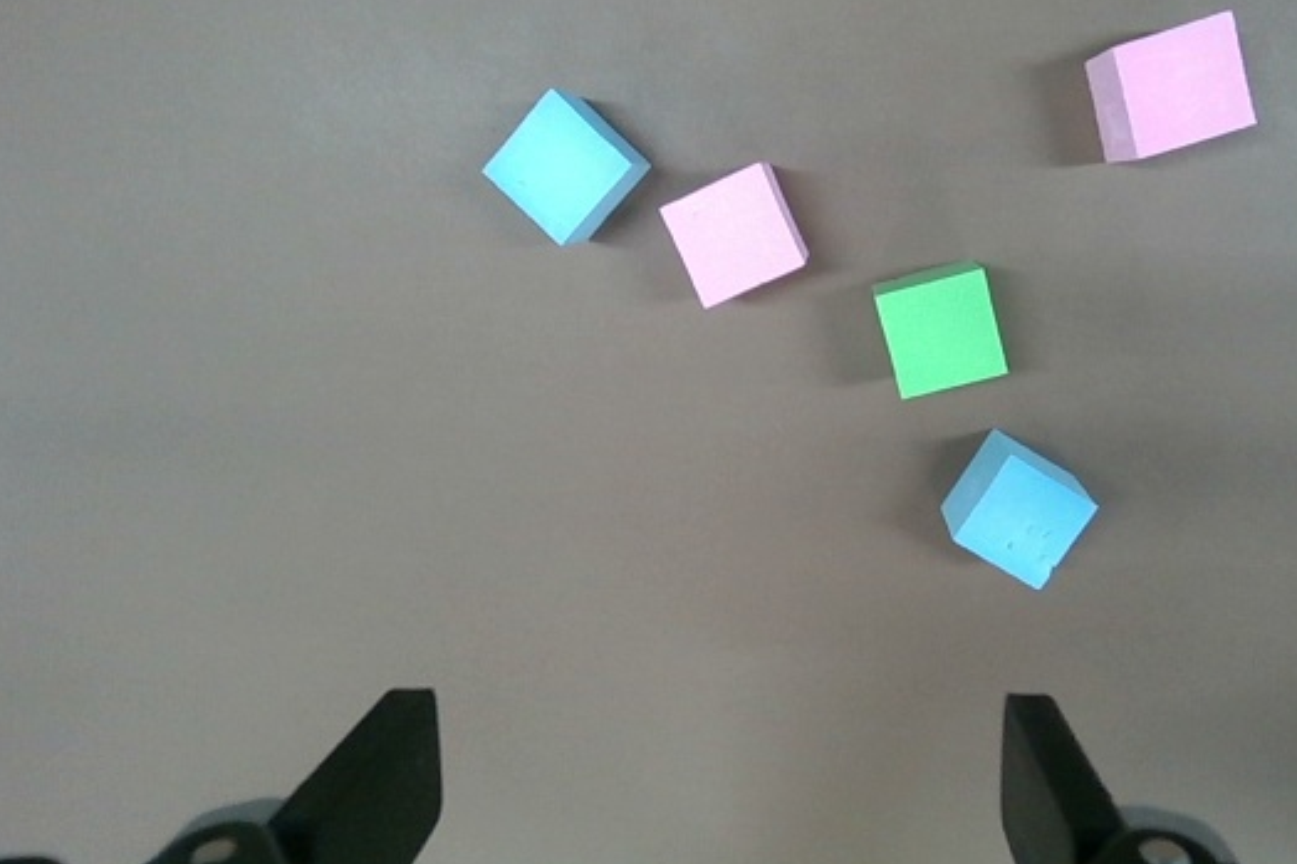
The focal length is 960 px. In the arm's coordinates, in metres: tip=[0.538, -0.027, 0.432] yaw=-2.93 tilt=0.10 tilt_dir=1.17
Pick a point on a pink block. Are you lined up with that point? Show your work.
Pink block: pixel (1172, 90)
Going straight down, the gripper lands at: (804, 366)
Offset right in the image ≈ 0.195 m
Offset up in the image ≈ 0.154 m
Image right, in the arm's axes = (cos(yaw), sin(yaw)) = (cos(-2.93), sin(-2.93)) = (-0.978, -0.210)
Image up, in the arm's axes = (-sin(yaw), cos(yaw)) = (0.210, -0.978)
Move = offset right × image right + offset up × image up = 0.195 × (-0.978, -0.210) + 0.154 × (0.210, -0.978) = (-0.158, -0.192) m
Target = tip + move = (0.538, -0.027) + (-0.158, -0.192) = (0.380, -0.219) m
Distance to move = √((-0.158)² + (-0.192)²) = 0.249 m
Lined up (within 0.02 m)? 0.249 ≥ 0.02, so no
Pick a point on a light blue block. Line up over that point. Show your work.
Light blue block: pixel (565, 167)
Going straight down, the gripper lands at: (804, 366)
Offset right in the image ≈ -0.127 m
Offset up in the image ≈ 0.120 m
Image right, in the arm's axes = (cos(yaw), sin(yaw)) = (cos(-2.93), sin(-2.93)) = (-0.978, -0.210)
Image up, in the arm's axes = (-sin(yaw), cos(yaw)) = (0.210, -0.978)
Move = offset right × image right + offset up × image up = -0.127 × (-0.978, -0.210) + 0.120 × (0.210, -0.978) = (0.149, -0.091) m
Target = tip + move = (0.538, -0.027) + (0.149, -0.091) = (0.687, -0.118) m
Distance to move = √(0.149² + (-0.091)²) = 0.175 m
Lined up already (within 0.02 m)? 0.175 ≥ 0.02, so no
